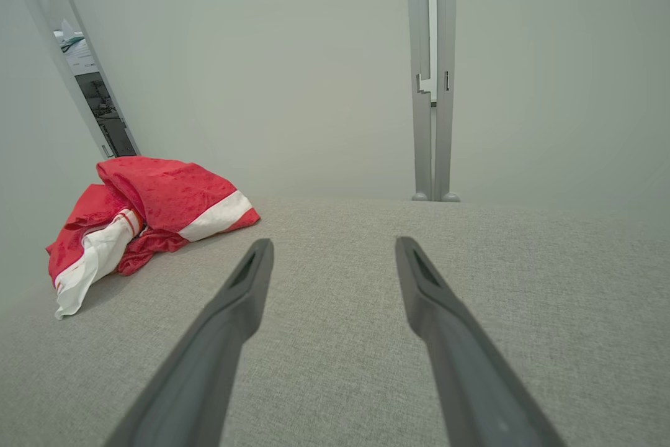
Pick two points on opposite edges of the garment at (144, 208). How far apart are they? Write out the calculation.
Actual span ≈ 25.1 cm
Edge pixels: (49, 256), (214, 174)
Apparent span = √((214 - 49)² + (256 - 174)²) = 184 px
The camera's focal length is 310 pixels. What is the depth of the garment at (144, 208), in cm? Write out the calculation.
Depth = focal length × actual span / apparent span = 310 × 25.1 / 184 = 42.3 cm
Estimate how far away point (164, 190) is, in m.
0.39
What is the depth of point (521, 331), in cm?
22.2
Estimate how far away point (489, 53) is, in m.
0.55
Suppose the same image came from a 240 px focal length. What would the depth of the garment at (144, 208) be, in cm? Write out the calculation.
Depth = focal length × actual span / apparent span = 240 × 25.1 / 184 = 32.7 cm
